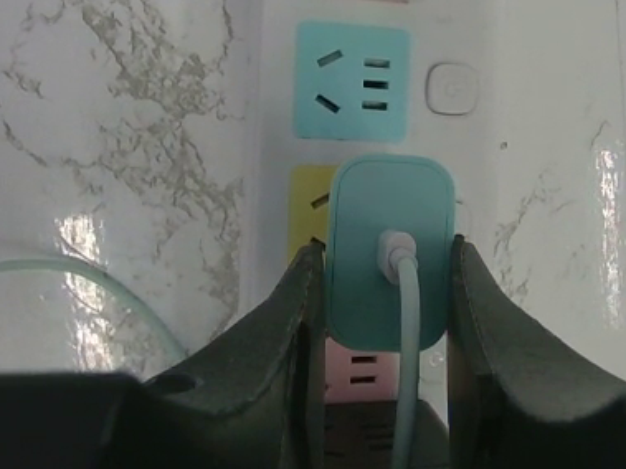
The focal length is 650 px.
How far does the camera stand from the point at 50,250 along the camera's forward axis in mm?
213

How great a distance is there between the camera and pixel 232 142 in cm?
21.6

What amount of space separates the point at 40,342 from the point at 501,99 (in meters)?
0.17

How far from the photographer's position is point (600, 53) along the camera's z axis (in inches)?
9.03

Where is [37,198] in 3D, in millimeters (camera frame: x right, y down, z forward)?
(-84, -11, 211)

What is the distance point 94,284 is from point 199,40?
84 millimetres

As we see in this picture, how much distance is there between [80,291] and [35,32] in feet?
0.27

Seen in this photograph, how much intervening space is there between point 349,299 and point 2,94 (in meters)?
0.13

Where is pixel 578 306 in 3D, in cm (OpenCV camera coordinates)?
(10.2, 2.8, 24.2)

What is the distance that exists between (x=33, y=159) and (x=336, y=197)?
0.380 ft

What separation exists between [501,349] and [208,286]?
14.7 cm

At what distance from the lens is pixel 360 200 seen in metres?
0.14

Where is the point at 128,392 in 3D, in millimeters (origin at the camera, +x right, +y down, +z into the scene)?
(-11, 10, 43)

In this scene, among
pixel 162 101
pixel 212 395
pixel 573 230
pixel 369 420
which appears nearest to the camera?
pixel 212 395

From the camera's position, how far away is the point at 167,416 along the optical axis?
0.147ft

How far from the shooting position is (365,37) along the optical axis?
0.615 ft

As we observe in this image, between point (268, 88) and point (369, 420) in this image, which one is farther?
point (268, 88)

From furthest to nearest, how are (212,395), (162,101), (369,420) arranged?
1. (162,101)
2. (369,420)
3. (212,395)

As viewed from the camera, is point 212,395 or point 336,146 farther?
point 336,146

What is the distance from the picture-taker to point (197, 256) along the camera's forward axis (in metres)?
0.22

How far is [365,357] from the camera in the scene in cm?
19.9

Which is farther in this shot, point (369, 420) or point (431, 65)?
point (431, 65)

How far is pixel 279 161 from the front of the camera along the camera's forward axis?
21.9cm
